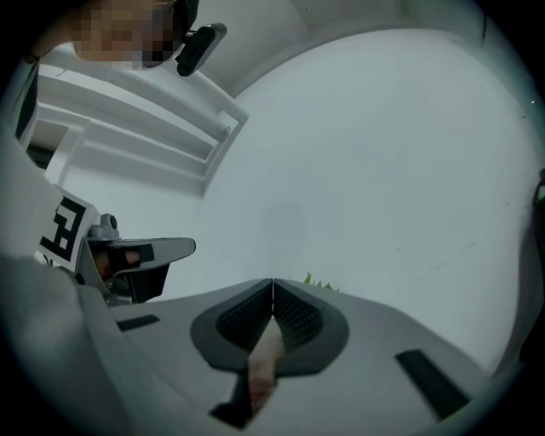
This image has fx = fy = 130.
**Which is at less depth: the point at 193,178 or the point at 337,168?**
Of the point at 193,178 and the point at 337,168, the shallower in depth is the point at 337,168.

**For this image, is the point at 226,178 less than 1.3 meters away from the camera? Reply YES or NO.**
YES.

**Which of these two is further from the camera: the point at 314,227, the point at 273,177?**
Between the point at 314,227 and the point at 273,177, the more distant from the lens is the point at 273,177.

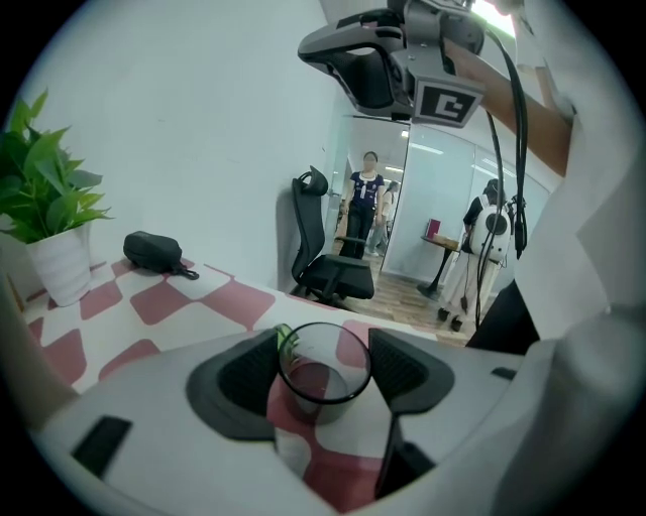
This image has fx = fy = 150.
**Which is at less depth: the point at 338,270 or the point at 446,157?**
Of the point at 338,270 and the point at 446,157, the shallower in depth is the point at 338,270.

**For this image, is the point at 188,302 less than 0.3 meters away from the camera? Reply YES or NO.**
YES.

